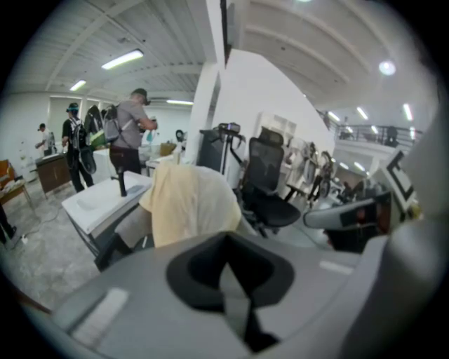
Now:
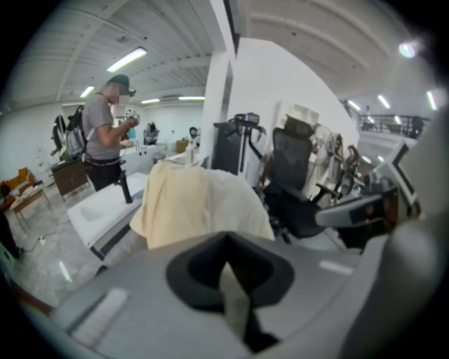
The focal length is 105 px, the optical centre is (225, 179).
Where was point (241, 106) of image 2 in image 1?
[226, 113]
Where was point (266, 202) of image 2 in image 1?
[244, 200]
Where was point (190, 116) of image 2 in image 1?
[176, 120]
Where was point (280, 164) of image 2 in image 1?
[256, 168]
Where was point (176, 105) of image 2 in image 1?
[164, 107]
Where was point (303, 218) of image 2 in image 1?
[275, 213]
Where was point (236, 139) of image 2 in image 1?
[219, 146]
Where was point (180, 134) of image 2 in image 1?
[165, 137]
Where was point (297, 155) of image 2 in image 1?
[271, 160]
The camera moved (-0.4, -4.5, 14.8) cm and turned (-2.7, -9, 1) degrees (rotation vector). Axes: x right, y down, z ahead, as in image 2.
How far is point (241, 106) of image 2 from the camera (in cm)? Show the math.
Same point in image 1: (226, 113)
Lens distortion: too large to triangulate
Estimated depth ≈ 214.7 cm
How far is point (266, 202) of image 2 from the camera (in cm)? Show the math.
Same point in image 1: (244, 200)
Lens distortion: small
With the camera's turn undone = (244, 200) rotated by (2.7, 9, -1) degrees = (262, 195)
Shift in y = 195 - 202 = -7 px, too small to triangulate
Estimated depth ≈ 81.7 cm
